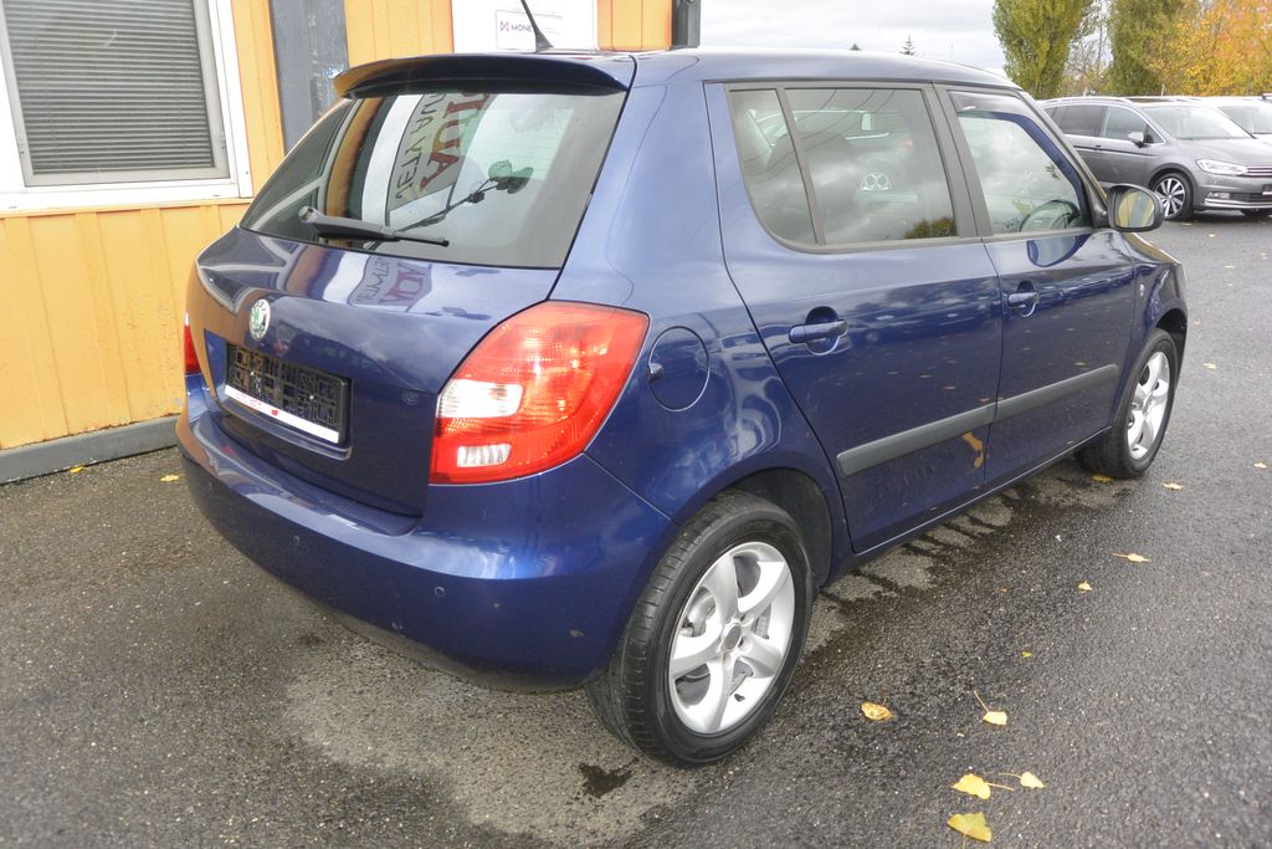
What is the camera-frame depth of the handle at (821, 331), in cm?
195.4
